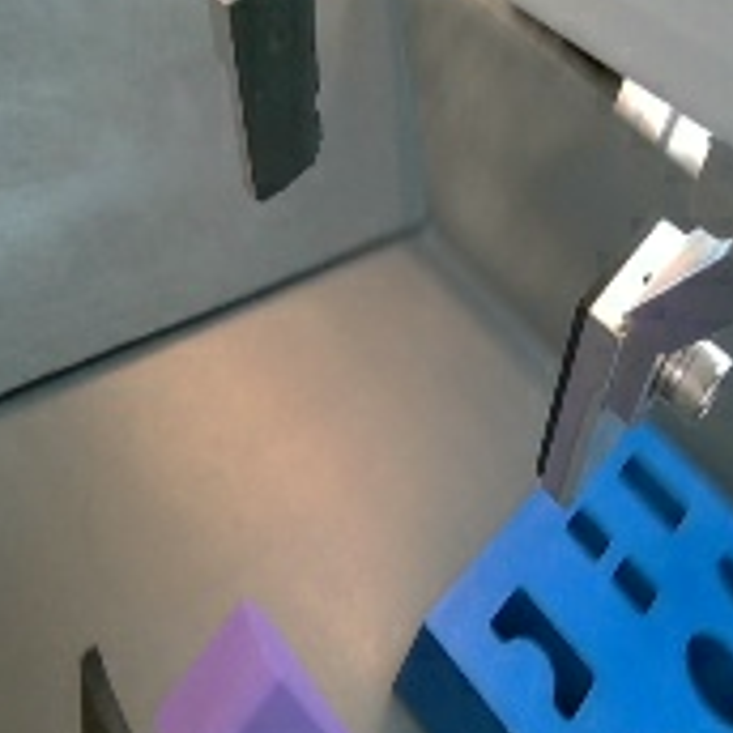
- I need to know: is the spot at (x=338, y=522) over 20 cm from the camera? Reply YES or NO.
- YES.
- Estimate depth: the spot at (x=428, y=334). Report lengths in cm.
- 52.6 cm.
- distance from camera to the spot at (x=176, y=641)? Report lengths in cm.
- 32.4 cm.
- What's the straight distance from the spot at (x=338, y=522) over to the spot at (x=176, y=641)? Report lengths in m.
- 0.110 m.
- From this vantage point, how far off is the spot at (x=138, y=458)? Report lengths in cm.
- 38.0 cm.
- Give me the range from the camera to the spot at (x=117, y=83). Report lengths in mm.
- 429 mm.
